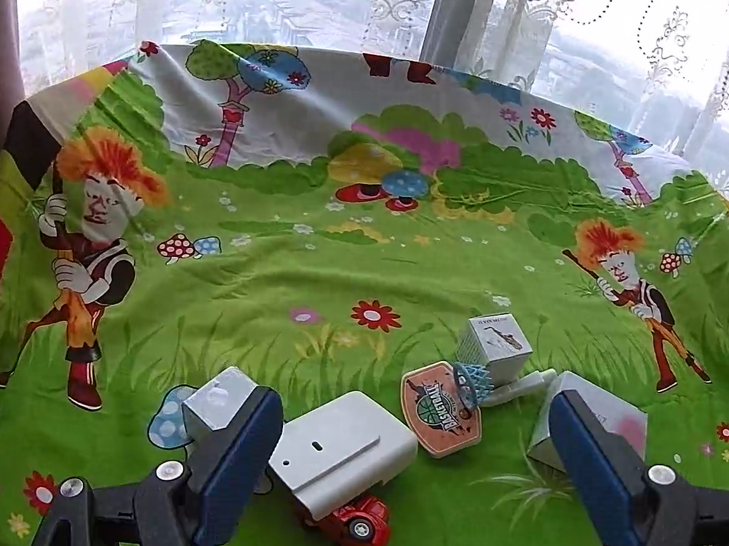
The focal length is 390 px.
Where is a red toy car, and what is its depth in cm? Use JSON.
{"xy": [355, 528], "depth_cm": 17.0}
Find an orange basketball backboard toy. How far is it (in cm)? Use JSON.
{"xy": [439, 408], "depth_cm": 25.8}
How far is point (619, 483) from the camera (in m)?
0.069
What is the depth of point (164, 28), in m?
0.381
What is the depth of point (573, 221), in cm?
49.3
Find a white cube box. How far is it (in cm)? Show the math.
Location: (498, 348)
Edges: (467, 324), (523, 366)
Size in pixels = sqrt((523 - 467)^2 + (366 - 324)^2) = 70 px
Physical size: about 5.3 cm
Depth = focal length * physical size / size in pixels = 390 * 5.3 / 70 = 29.5 cm
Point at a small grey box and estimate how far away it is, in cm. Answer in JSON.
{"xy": [219, 404], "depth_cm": 19.4}
